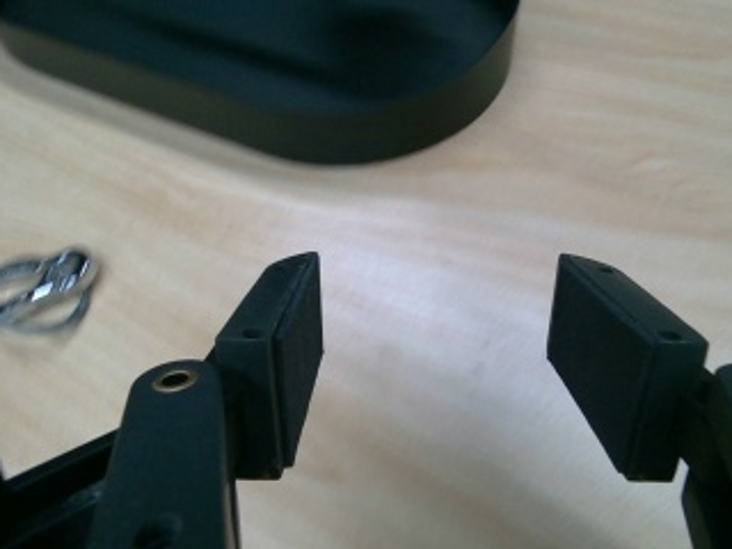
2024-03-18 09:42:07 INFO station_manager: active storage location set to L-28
The point at [369, 191] is how far from the camera (centimetres)? Leave out the unit.
19.7
What's the distance from my viewpoint to the spot near [30, 291] (centimetres)? Leave out the unit.
18.3
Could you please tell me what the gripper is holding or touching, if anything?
The gripper is open and isn't holding anything between its jaws.
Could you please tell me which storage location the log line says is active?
Location L-28
Could you tell me how far apart the spot near [30, 291] and the point at [245, 165] really are (centimetres)? Leave out the unit.
9.0
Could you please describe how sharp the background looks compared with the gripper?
The background is rather blurry, while the gripper looks sharper.
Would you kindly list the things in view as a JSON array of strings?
["black gripper jaws", "black tray with rounded corners", "shiny silver metal object with loops", "light wood-grain surface"]
From where this photo was taken, how far away is the point at [492, 456] (centimetres)? Leave out the unit.
14.1
